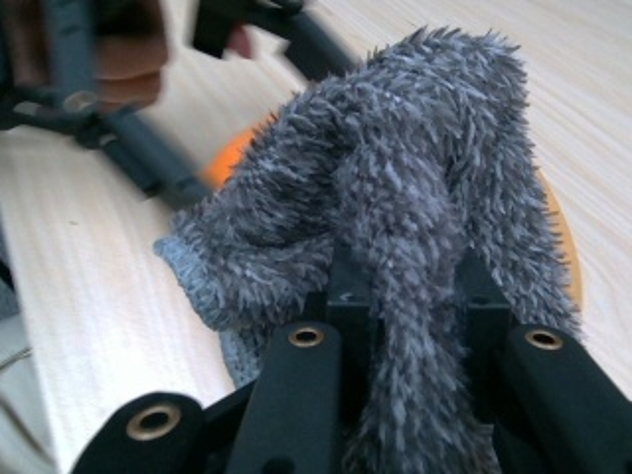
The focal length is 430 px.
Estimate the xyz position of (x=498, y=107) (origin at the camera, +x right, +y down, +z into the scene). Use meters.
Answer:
(0.039, -0.028, 0.089)

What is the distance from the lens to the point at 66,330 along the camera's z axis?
0.206 meters

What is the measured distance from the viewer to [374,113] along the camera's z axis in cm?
8.5

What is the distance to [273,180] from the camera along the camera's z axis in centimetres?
9.7

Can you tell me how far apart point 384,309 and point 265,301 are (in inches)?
1.02

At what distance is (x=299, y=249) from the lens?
93 millimetres

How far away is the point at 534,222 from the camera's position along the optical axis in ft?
0.307

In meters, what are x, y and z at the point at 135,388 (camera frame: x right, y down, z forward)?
(-0.075, 0.064, 0.188)

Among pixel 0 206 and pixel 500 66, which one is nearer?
pixel 500 66

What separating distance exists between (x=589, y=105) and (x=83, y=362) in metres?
0.364

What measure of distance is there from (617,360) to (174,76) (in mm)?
340

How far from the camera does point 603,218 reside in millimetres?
239

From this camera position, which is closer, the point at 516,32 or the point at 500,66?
the point at 500,66

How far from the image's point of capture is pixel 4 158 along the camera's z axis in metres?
0.280

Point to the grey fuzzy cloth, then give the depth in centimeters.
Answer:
[384,188], 8.1 centimeters

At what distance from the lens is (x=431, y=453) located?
0.227 ft

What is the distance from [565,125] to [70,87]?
304 millimetres

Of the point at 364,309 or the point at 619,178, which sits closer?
the point at 364,309
